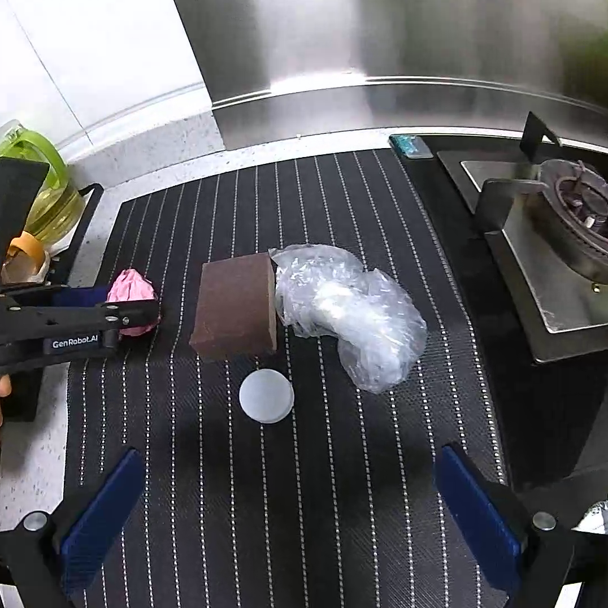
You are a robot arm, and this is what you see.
> If I poke the left side of the pink paper ball @ [130, 293], as seen in the image, does it move closer to the brown block @ [238, 307]?
yes
> If the brown block @ [238, 307] should be pushed away from the pink paper ball @ [130, 293], do the fingers go on its right or left side in the camera image?
left
